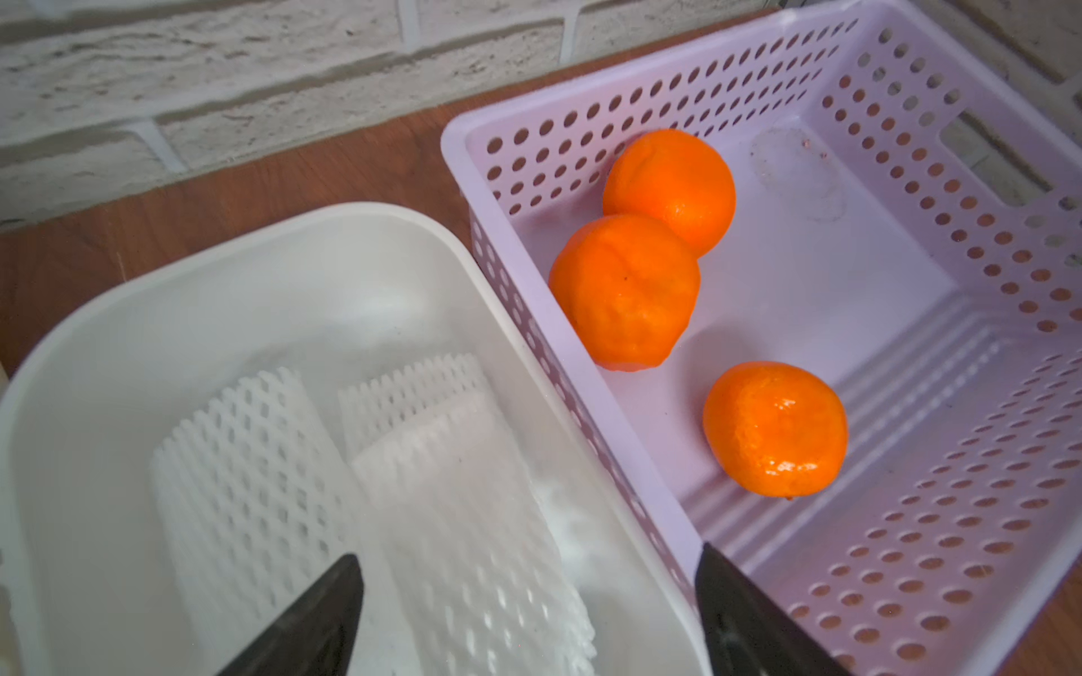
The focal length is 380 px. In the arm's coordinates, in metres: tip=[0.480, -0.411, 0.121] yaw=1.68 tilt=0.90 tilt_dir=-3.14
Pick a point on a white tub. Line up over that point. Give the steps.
White tub: pixel (174, 281)
Spot straight below the gripper: (514, 550)
Error right in the picture ≈ -0.133 m
Error up in the picture ≈ 0.089 m
Picture right, in the arm's axes = (cos(yaw), sin(yaw)) = (cos(1.68), sin(1.68)) = (-0.109, 0.994)
Picture up, in the arm's axes = (-sin(yaw), cos(yaw)) = (-0.994, -0.109)
Move = error right × picture right + error up × picture up = -0.133 × (-0.109, 0.994) + 0.089 × (-0.994, -0.109) = (-0.074, -0.142) m
Target = tip + move = (0.480, -0.411) + (-0.074, -0.142) = (0.406, -0.553) m
Length of the move = √((-0.074)² + (-0.142)²) = 0.160 m
Lined up before the move (within 0.02 m)? 0.160 ≥ 0.02, so no
